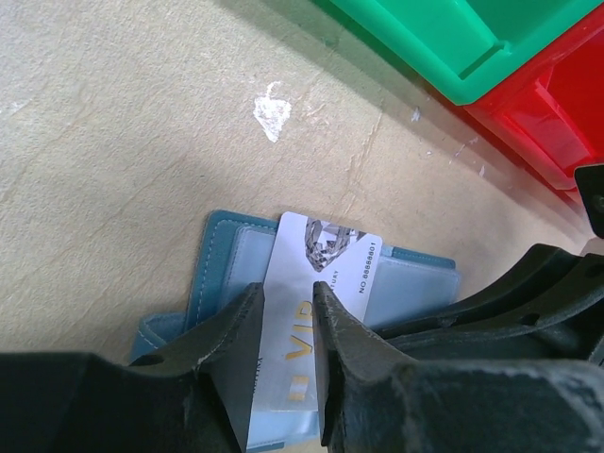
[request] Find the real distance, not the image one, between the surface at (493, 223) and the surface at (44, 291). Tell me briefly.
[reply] approx 0.250 metres
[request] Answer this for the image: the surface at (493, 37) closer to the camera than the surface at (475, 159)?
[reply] yep
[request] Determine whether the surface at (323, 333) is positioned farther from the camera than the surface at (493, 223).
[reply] nope
